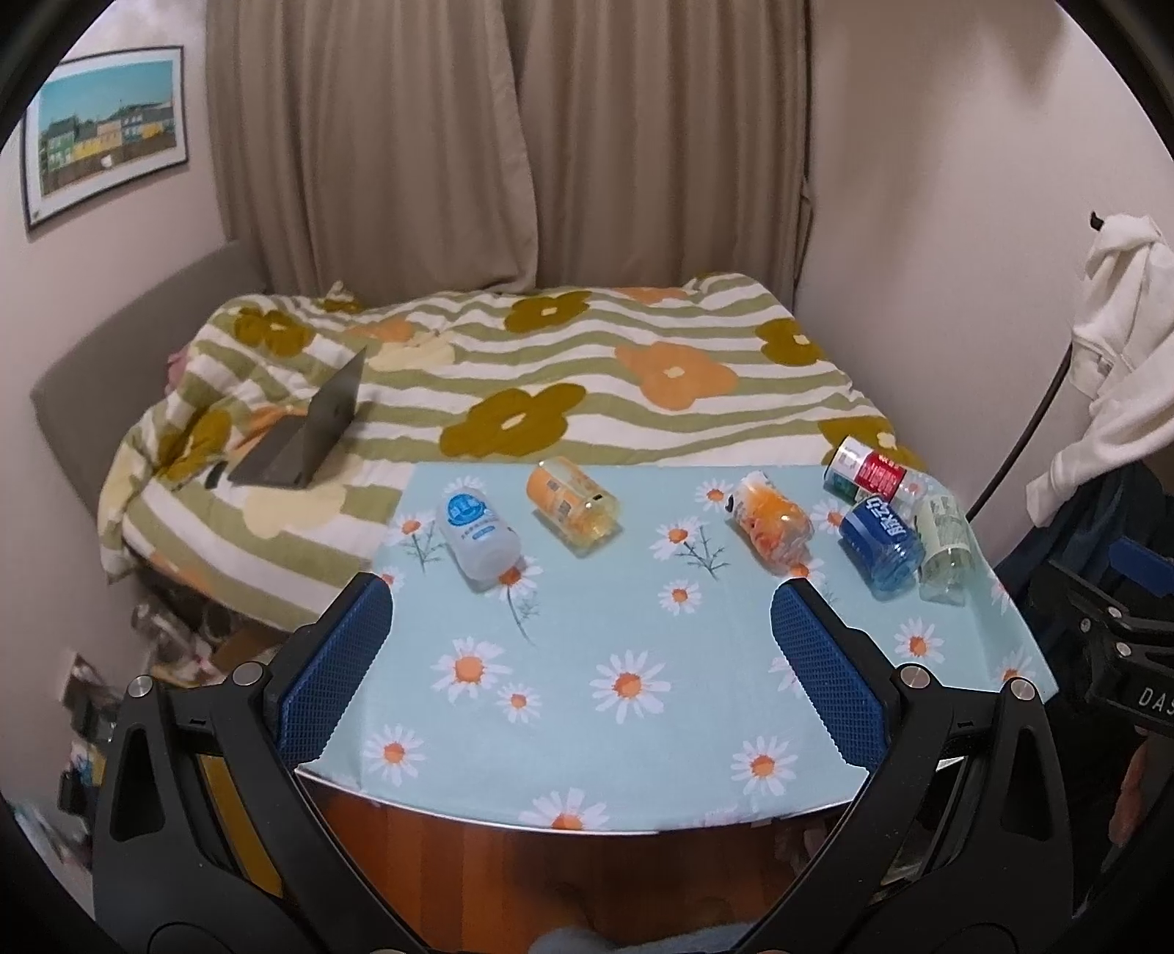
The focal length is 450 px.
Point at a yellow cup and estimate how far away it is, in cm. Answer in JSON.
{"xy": [577, 503], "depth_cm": 42.0}
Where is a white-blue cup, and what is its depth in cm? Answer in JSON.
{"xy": [479, 536], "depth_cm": 38.4}
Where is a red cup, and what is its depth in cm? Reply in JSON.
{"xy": [870, 474], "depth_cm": 44.3}
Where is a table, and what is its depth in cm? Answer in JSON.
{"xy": [632, 734], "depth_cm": 29.7}
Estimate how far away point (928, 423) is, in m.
0.86
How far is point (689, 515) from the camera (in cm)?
47.6
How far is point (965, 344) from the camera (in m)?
0.70
